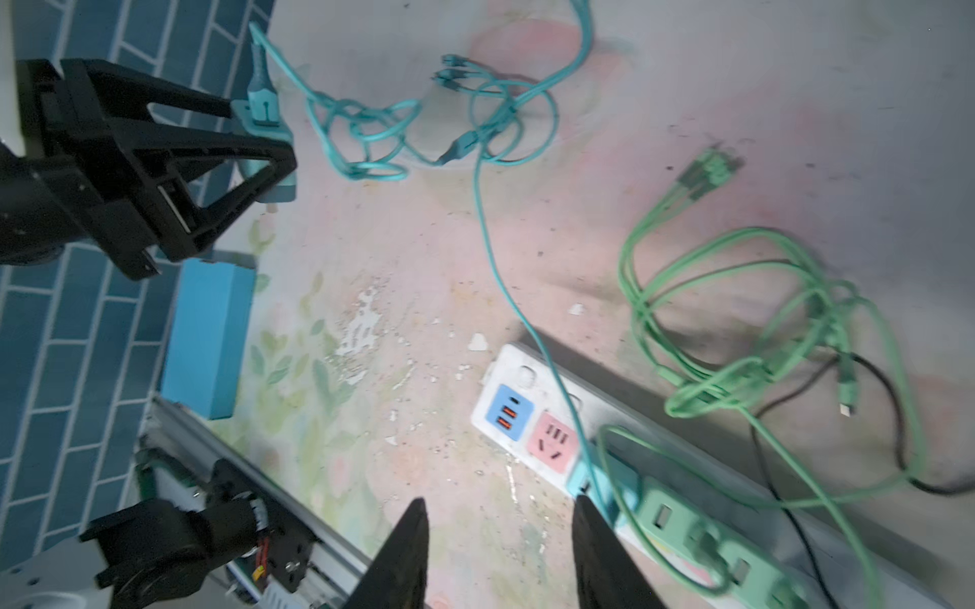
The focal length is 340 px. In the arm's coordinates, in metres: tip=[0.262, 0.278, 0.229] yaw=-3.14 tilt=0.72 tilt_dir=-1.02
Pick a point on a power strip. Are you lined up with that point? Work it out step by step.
Power strip: at (519, 413)
Going straight down, the gripper lands at: (593, 419)
Offset right in the image ≈ -0.059 m
Offset up in the image ≈ 0.002 m
Image right, in the arm's axes = (cos(yaw), sin(yaw)) = (cos(-3.14), sin(-3.14)) = (-1.000, -0.002)
Image up, in the arm's axes = (-sin(yaw), cos(yaw)) = (0.002, -1.000)
Move = offset right · image right + offset up · image up = -0.059 · (-1.000, -0.002) + 0.002 · (0.002, -1.000) = (0.059, -0.002) m
Goal = tip + move = (0.262, 0.278) + (0.059, -0.002) = (0.321, 0.276) m
Distance to move = √(0.059² + (-0.002)²) = 0.059 m
Lined up (within 0.02 m)? 0.059 ≥ 0.02, so no
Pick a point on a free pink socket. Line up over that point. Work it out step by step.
Free pink socket: at (553, 442)
Going straight down, the gripper lands at: (593, 419)
Offset right in the image ≈ -0.031 m
Offset up in the image ≈ -0.019 m
Image right, in the arm's axes = (cos(yaw), sin(yaw)) = (cos(-3.14), sin(-3.14)) = (-1.000, -0.002)
Image up, in the arm's axes = (-sin(yaw), cos(yaw)) = (0.002, -1.000)
Move = offset right · image right + offset up · image up = -0.031 · (-1.000, -0.002) + (-0.019) · (0.002, -1.000) = (0.031, 0.019) m
Goal = tip + move = (0.262, 0.278) + (0.031, 0.019) = (0.293, 0.297) m
Distance to move = √(0.031² + 0.019²) = 0.036 m
Lined up before moving (within 0.02 m)? 0.036 ≥ 0.02, so no
